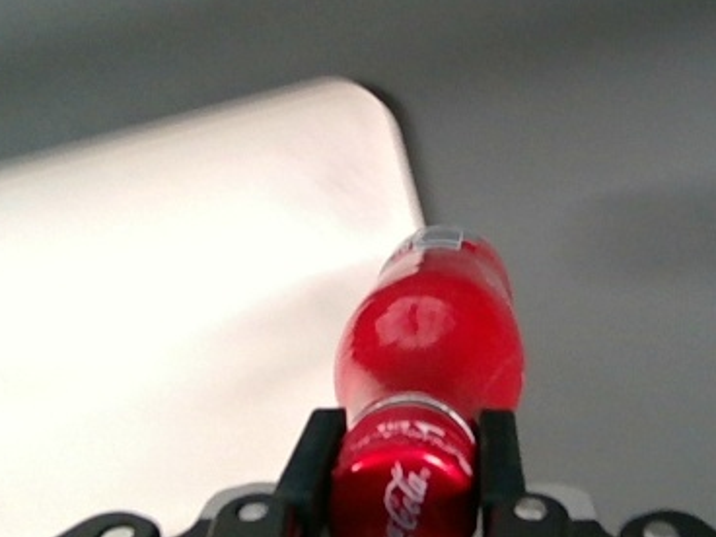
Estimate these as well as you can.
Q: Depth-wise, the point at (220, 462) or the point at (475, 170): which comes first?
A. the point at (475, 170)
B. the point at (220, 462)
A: A. the point at (475, 170)
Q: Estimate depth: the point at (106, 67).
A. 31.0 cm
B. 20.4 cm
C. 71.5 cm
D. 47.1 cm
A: D. 47.1 cm
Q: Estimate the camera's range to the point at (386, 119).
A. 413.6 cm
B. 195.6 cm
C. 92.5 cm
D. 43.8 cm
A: D. 43.8 cm
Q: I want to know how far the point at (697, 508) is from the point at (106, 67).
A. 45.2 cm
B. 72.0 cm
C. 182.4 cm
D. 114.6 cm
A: A. 45.2 cm
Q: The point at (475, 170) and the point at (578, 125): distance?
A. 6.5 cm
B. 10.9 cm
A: A. 6.5 cm
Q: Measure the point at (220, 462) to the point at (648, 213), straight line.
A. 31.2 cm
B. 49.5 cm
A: A. 31.2 cm
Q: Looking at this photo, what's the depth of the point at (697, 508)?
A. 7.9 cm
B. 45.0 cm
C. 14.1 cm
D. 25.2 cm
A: B. 45.0 cm
